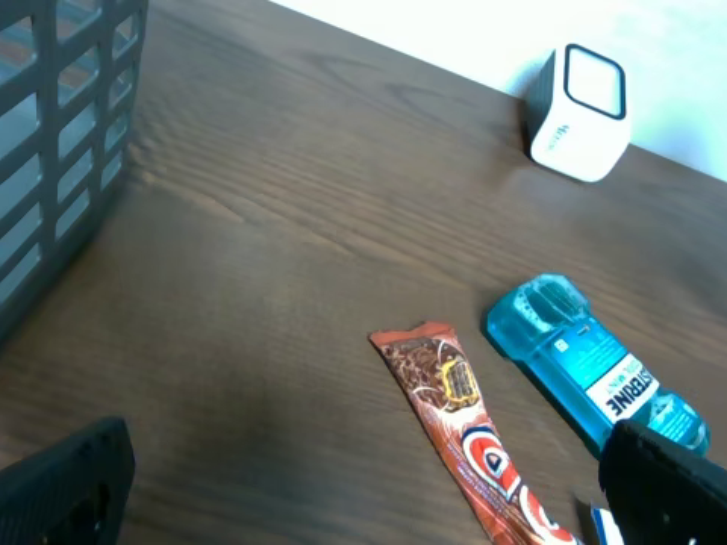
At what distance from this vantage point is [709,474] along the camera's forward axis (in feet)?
0.231

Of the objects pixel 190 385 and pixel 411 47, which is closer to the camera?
pixel 190 385

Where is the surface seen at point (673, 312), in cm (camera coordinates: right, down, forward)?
(25.9, 3.4, 40.8)

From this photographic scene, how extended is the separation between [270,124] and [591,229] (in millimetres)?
300

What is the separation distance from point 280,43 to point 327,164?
18.1 centimetres

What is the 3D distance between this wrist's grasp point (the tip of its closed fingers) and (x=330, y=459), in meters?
0.148

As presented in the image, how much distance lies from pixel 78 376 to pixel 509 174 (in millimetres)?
387

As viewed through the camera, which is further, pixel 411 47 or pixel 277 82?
pixel 411 47

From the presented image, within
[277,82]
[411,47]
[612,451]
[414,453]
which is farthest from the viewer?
[411,47]

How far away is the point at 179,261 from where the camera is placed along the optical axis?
0.896 ft

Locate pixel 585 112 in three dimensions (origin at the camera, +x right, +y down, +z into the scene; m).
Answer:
(0.208, -0.150, 0.458)

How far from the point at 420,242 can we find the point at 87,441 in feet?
0.946

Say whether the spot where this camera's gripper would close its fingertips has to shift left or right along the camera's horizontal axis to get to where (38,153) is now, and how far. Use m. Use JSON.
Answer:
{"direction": "left", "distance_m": 0.104}

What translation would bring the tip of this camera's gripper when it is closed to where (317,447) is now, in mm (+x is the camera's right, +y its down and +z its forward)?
(-21, 49, 138)

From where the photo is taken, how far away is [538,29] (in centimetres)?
54.1

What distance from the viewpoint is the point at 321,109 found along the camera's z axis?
0.423 metres

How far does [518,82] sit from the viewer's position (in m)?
0.583

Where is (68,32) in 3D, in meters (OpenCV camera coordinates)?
(-0.093, -0.075, 0.153)

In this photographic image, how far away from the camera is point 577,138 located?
0.469 m

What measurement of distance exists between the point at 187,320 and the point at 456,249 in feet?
0.655

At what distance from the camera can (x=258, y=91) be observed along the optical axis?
40.8 centimetres

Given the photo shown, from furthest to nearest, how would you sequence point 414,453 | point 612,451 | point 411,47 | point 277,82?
point 411,47, point 277,82, point 414,453, point 612,451

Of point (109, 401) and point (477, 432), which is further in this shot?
point (477, 432)

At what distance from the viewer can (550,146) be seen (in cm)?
48.0

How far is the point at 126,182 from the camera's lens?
0.296 m

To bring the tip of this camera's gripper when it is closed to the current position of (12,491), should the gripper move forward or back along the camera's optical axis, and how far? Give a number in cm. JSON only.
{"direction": "back", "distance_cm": 2.8}

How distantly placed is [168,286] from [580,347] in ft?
0.776
